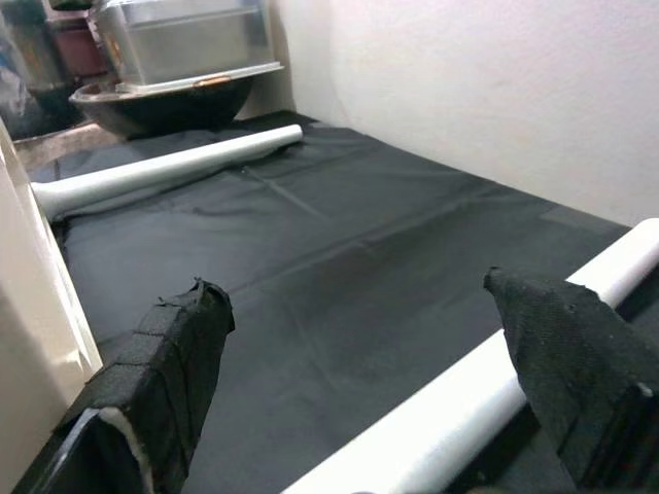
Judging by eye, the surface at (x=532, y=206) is 471 millimeters from the camera.
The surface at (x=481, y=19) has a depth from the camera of 493 millimeters.
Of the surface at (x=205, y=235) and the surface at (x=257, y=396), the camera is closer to the surface at (x=257, y=396).
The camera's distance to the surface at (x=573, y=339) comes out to 74 millimeters.
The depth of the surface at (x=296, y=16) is 784 millimeters.
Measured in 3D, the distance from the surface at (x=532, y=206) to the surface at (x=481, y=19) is 230 millimeters.
